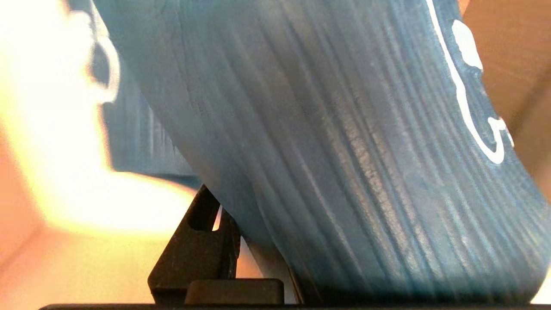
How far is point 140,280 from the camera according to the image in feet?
0.699

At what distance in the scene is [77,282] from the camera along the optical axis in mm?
205

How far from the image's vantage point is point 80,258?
0.216 m

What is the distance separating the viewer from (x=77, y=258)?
216 millimetres

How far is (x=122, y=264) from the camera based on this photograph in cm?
21.8

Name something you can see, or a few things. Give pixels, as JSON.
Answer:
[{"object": "slipper", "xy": [344, 150]}]

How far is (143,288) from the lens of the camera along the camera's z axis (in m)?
0.211

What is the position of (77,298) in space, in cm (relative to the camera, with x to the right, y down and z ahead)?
(-14.8, 10.5, 20.2)

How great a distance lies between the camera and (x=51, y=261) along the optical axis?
0.212 metres

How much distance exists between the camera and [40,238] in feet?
0.726

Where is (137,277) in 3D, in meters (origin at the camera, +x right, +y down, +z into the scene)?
(-0.109, 0.095, 0.214)
